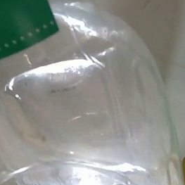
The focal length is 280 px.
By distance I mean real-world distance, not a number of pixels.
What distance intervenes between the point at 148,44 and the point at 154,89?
0.83 inches

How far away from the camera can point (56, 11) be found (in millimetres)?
84

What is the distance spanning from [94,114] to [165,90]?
0.031 metres

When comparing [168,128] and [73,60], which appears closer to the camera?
[73,60]

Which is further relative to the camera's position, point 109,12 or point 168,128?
point 168,128

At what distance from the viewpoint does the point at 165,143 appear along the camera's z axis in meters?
0.130

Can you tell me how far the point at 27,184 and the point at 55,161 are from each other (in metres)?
0.013

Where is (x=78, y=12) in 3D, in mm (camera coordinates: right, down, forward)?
(-4, -25, 85)

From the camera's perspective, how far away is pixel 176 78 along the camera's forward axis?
109 millimetres

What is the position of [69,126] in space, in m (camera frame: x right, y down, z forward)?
(-0.009, 0.013, 0.108)

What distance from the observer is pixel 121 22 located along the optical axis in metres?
0.089

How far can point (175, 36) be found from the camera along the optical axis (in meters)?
0.096

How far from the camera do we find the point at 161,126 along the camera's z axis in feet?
0.406

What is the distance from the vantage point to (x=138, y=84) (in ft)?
0.350

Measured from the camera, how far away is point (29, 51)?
91 mm

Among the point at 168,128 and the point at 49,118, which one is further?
the point at 168,128

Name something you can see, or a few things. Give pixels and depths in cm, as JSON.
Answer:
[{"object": "green-labelled bottle", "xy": [56, 115], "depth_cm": 10.5}]

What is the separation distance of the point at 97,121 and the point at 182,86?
0.037 m
